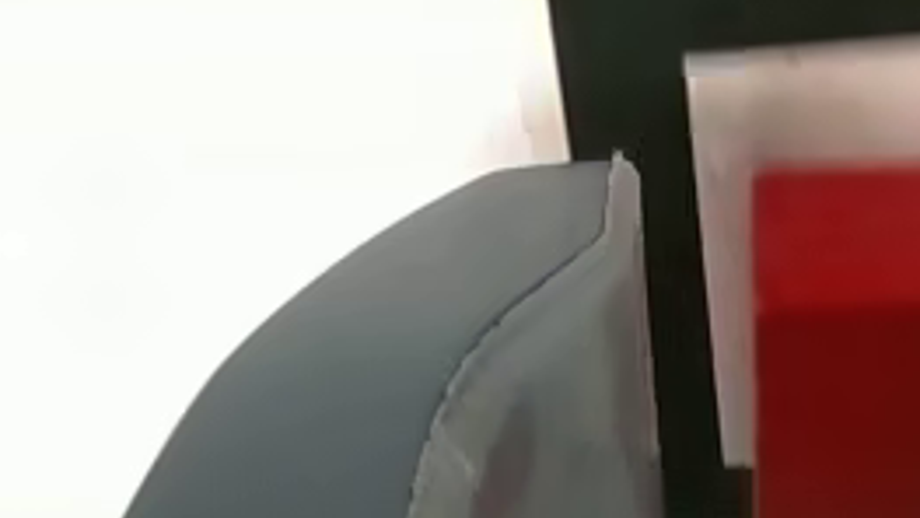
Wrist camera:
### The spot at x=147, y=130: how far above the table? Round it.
Measured up from the table, the spot at x=147, y=130 is at 0 in.

